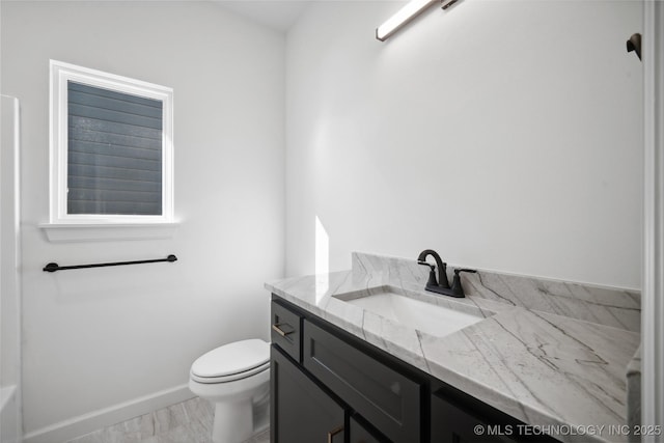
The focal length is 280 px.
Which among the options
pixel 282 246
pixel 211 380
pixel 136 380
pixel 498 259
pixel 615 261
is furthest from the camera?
pixel 282 246

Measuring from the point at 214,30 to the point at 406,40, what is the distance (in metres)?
1.48

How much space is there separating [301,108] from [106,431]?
238 centimetres

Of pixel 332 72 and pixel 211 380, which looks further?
pixel 332 72

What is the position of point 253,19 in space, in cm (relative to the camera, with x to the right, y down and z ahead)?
(-60, -155, 217)

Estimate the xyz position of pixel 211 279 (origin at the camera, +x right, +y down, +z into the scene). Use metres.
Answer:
(-0.87, 0.42, 2.03)

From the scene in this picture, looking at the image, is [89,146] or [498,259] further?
[89,146]

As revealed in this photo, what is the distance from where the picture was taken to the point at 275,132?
2.31m

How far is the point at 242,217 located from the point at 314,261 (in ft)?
2.20

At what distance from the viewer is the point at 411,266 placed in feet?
4.18

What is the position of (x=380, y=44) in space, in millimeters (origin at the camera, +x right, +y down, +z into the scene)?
(249, -914, 1458)

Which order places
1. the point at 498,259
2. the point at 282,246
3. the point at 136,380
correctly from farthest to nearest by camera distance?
the point at 282,246, the point at 136,380, the point at 498,259

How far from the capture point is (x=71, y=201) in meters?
1.62

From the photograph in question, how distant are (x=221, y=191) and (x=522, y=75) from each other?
184cm

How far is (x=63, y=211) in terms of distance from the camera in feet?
5.23

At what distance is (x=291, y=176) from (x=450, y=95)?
1.40 m

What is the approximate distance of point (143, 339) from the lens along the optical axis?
179 cm

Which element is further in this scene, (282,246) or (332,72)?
(282,246)

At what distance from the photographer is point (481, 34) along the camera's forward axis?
1.05 metres

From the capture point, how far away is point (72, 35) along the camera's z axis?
1.57 m

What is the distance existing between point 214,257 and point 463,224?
5.48 ft

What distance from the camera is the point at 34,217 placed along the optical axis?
4.85ft

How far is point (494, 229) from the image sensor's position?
1.03m
